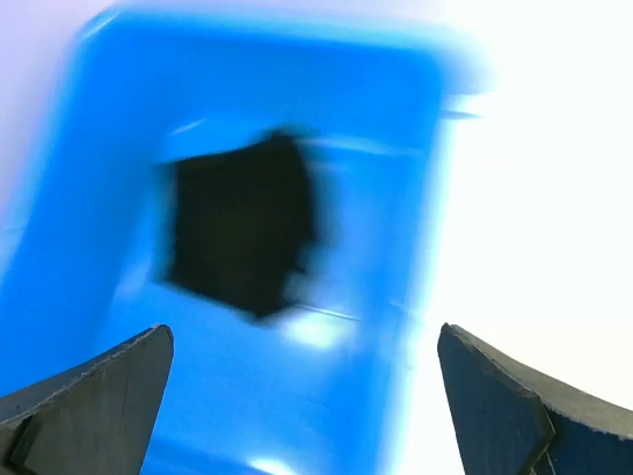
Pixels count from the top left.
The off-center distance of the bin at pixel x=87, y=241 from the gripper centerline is 202 millimeters left.
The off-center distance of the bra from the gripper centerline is 78 millimeters left.
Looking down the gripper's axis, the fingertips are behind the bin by 183 millimeters.
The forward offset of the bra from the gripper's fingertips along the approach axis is 225 millimeters.
